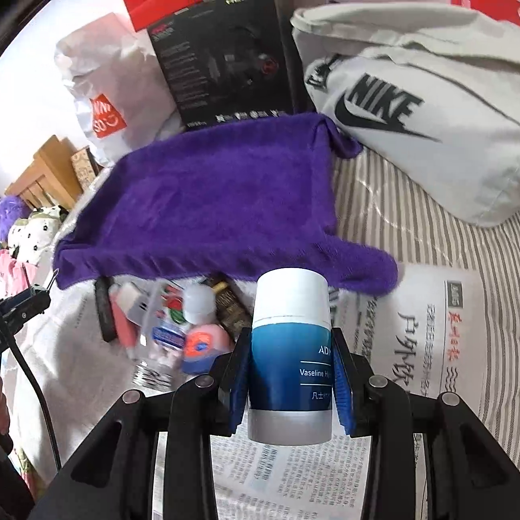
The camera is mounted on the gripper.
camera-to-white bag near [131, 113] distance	27.9 centimetres.
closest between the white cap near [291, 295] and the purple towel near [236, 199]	The white cap.
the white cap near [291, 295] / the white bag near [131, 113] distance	42.0 centimetres.
